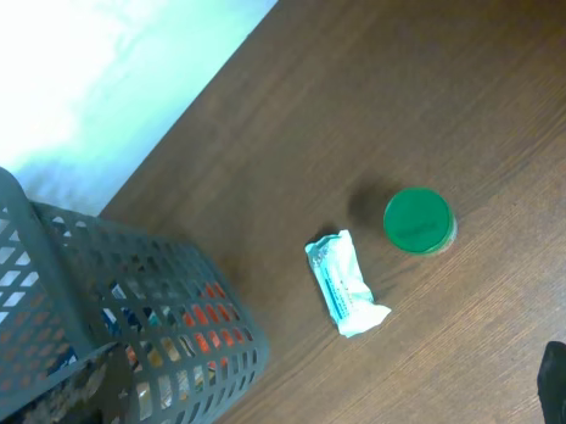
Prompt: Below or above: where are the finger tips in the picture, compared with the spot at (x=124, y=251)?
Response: below

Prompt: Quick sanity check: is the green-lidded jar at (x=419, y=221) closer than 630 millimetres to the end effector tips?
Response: yes

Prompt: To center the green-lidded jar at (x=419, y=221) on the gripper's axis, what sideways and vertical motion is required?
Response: right: 78 millimetres; down: 93 millimetres

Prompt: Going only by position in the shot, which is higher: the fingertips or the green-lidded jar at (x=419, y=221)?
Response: the green-lidded jar at (x=419, y=221)

